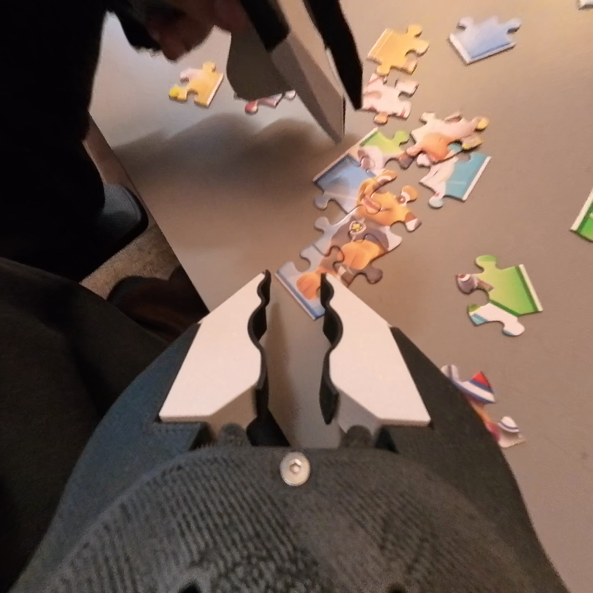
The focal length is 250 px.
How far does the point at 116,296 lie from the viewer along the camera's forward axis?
28.8 cm

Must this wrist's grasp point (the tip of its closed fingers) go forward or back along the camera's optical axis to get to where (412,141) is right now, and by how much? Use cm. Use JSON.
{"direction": "forward", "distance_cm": 3.3}

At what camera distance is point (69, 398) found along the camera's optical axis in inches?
5.15

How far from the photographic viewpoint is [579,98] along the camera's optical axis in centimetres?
17.6

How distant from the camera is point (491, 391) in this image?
5.59 inches

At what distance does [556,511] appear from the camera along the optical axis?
0.414ft

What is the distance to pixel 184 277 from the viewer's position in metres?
0.284

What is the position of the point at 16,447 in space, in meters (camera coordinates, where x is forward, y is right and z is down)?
(0.108, -0.122, 0.066)

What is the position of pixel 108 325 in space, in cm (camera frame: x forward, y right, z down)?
(17.7, -13.3, 2.1)

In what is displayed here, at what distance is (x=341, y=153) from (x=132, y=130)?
183 millimetres

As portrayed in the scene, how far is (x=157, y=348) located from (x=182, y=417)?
0.149 metres

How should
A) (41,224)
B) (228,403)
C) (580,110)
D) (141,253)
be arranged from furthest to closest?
(141,253)
(41,224)
(580,110)
(228,403)

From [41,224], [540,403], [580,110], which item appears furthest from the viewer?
[41,224]

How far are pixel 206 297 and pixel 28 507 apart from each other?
0.402 ft

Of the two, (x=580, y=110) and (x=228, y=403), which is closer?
(x=228, y=403)

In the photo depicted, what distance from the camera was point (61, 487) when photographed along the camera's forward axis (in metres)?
0.114

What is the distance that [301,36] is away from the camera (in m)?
0.117

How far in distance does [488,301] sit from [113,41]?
40.0cm

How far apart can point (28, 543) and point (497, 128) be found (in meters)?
0.344

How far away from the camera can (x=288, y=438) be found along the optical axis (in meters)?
0.148

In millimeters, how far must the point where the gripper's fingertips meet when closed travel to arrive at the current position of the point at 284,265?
24

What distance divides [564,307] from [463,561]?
17.5 centimetres

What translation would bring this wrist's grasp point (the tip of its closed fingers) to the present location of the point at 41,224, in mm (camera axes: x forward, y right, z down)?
(55, -213, -46)

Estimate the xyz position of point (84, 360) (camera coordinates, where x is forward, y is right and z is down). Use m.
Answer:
(0.150, -0.128, 0.039)

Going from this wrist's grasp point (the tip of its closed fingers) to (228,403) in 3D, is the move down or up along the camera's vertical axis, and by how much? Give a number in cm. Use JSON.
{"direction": "down", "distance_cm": 4.3}

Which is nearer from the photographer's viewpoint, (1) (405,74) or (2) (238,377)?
(2) (238,377)

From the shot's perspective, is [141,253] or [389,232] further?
[141,253]
